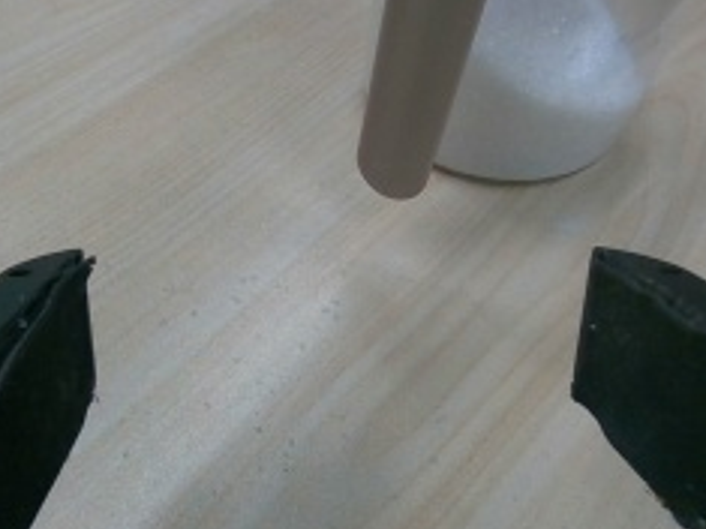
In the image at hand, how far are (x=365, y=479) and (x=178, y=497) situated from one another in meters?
0.038

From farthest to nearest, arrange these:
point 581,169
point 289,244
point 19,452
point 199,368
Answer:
1. point 581,169
2. point 289,244
3. point 199,368
4. point 19,452

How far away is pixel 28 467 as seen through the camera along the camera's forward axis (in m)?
0.073

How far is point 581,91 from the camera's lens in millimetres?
166

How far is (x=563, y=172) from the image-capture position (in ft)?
0.619

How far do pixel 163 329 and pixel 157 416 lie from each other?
22mm

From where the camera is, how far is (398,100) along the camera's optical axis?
132 millimetres

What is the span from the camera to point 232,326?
154 millimetres

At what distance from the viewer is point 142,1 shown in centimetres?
22.1

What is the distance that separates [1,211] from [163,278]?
5.0 centimetres

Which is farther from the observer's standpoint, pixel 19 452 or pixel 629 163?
pixel 629 163

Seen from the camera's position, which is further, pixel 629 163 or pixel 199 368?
pixel 629 163

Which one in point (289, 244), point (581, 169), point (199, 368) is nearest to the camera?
point (199, 368)

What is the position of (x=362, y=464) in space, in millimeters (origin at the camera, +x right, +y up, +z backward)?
(2, -42, -139)

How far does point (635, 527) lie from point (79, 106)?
0.179 metres

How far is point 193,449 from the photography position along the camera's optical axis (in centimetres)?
13.7

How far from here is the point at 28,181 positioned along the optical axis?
0.562 feet

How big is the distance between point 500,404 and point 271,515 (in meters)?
0.056

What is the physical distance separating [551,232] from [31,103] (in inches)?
6.13

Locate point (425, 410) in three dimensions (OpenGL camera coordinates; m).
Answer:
(0.015, -0.032, -0.148)

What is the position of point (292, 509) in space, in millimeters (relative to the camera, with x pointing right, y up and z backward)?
(-12, -49, -132)

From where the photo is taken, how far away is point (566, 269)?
0.572 feet
